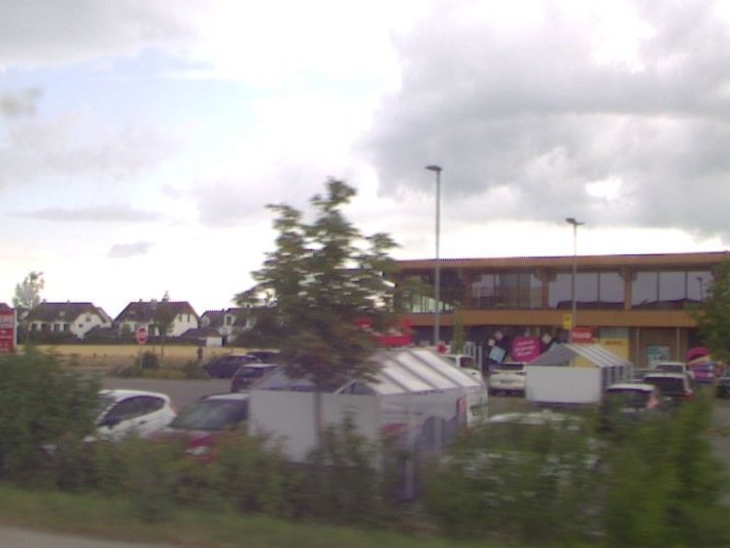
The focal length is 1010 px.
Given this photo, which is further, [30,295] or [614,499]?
[30,295]

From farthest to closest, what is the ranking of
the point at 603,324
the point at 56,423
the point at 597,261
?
the point at 597,261 > the point at 603,324 > the point at 56,423

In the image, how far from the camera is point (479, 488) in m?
10.6

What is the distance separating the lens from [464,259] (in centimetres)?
7530

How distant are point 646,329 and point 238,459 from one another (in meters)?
55.1

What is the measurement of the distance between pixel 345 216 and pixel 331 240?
1513 millimetres

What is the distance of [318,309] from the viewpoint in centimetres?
1402

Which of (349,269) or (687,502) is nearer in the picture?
(687,502)

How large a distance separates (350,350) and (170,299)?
6605 centimetres

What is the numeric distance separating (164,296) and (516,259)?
1057 inches

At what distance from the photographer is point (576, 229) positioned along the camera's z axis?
5174cm

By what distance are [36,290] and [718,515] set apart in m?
60.2

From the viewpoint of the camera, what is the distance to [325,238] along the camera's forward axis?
14.3 meters

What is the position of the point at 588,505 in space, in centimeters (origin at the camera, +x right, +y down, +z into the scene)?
(227, 230, 1065)

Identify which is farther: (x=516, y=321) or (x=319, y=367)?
(x=516, y=321)

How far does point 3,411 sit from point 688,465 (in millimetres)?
8462

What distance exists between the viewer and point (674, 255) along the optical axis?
69060 millimetres

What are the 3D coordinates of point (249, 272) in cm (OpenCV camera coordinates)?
(-153, -1, 1314)

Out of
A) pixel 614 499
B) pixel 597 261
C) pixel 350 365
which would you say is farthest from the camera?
pixel 597 261

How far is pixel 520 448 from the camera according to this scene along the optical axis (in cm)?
1133

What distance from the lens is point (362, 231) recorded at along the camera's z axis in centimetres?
1406

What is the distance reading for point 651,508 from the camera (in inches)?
406

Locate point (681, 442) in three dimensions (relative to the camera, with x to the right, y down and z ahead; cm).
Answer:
(336, 175, 1119)
